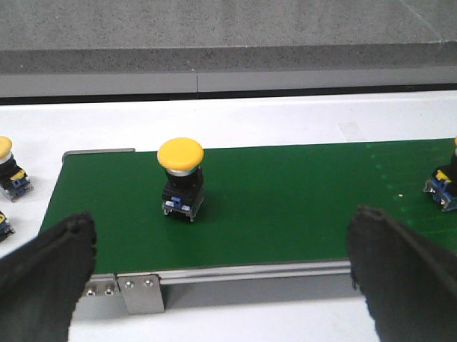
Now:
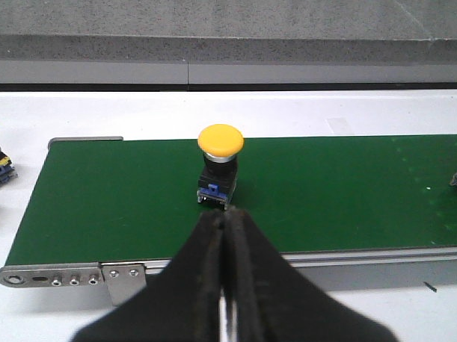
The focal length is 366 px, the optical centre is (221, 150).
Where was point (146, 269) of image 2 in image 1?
[160, 279]
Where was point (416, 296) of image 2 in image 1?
hidden
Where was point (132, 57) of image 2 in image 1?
[142, 68]
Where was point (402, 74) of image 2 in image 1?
[412, 76]
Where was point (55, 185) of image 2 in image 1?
[70, 198]
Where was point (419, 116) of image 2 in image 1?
[431, 118]
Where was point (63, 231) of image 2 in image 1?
hidden
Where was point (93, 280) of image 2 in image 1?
[108, 291]
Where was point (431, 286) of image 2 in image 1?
hidden
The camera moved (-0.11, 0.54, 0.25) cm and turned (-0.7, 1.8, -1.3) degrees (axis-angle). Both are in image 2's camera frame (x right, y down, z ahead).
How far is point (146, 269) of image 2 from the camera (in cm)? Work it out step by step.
Match in image 1: (160, 279)
Lens distortion: small
With the camera's turn undone = (160, 279) rotated by (0.7, -1.8, 1.3) degrees = (146, 273)
Shift in y = 273 - 269 = 4 px, too small to triangulate
Estimated depth ≈ 30.5 cm
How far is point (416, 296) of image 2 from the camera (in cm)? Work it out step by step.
Match in image 1: hidden, so can't triangulate
Estimated depth ≈ 35.7 cm
